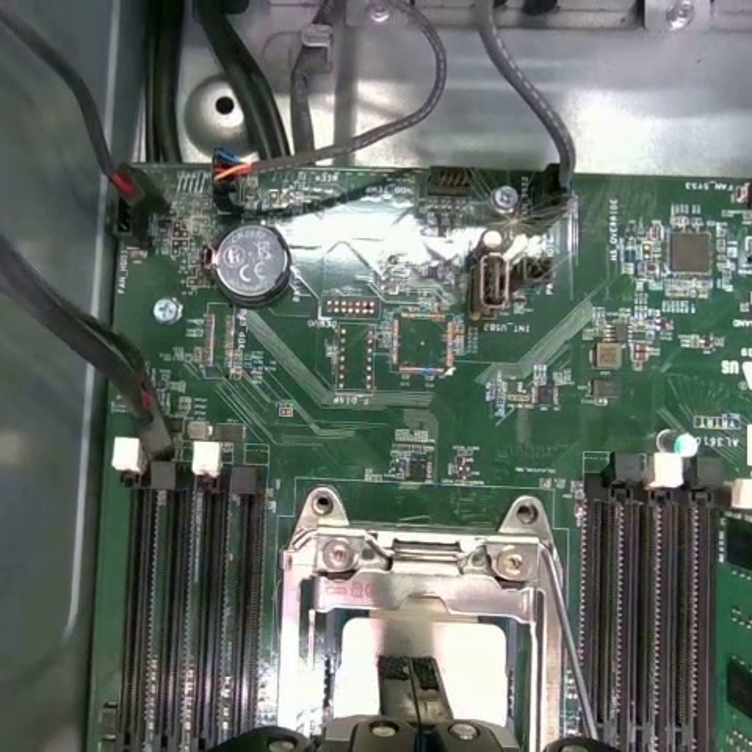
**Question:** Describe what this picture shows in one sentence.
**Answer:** A gripper is positioned over the processor socket of a green circuit board mounted inside a metal case, with memory slots on both sides and several dark cables plugged in.

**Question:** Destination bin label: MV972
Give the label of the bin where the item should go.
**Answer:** MV972

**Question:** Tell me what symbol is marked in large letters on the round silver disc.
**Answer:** It has a CE mark on it.

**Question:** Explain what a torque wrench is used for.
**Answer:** It is used to tighten bolts or nuts to a specific torque.

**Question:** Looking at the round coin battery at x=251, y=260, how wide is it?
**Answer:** Approximately 2.1 cm.

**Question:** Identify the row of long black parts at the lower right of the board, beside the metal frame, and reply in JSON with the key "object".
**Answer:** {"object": "memory slots"}

